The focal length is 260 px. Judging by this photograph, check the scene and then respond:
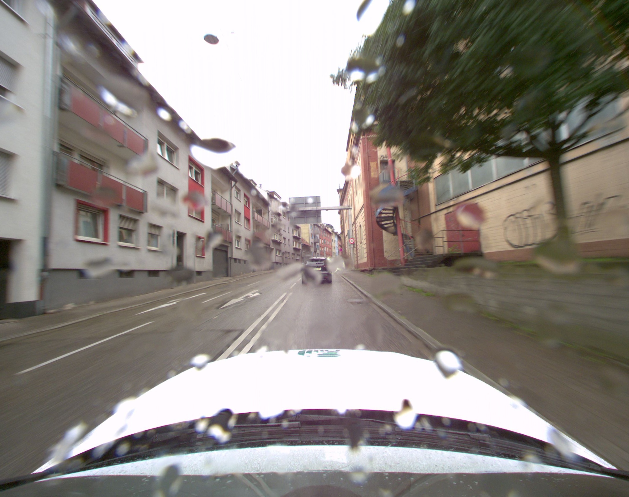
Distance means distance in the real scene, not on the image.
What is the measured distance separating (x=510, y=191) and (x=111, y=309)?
17.0 meters

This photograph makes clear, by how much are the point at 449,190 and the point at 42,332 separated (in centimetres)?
1846

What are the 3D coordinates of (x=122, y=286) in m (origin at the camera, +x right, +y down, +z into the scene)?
(-8.81, 1.71, 11.92)

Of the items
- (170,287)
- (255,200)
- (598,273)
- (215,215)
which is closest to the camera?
(598,273)

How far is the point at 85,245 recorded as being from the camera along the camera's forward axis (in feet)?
32.9

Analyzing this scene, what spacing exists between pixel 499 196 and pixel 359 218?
12726 mm

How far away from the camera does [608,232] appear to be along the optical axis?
8281mm

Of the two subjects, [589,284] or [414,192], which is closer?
[589,284]

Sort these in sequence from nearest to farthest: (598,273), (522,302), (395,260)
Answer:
(598,273)
(522,302)
(395,260)

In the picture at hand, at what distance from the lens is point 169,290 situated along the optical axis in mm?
14596

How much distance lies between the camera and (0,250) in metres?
8.02

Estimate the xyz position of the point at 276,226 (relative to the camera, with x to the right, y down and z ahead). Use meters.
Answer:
(-6.90, -3.90, 46.46)

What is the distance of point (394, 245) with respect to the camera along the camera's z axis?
774 inches

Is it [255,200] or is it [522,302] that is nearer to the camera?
[522,302]

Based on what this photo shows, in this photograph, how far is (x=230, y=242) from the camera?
2583cm

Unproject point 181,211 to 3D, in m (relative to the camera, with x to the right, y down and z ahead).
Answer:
(-8.77, -2.39, 17.13)

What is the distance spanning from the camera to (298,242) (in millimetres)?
64699

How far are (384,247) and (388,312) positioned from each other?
1334 cm

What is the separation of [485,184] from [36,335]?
694 inches

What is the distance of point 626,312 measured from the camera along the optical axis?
119 inches

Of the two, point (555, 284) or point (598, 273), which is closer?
point (598, 273)

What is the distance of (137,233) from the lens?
13.1m

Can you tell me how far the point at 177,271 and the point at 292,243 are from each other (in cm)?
4240
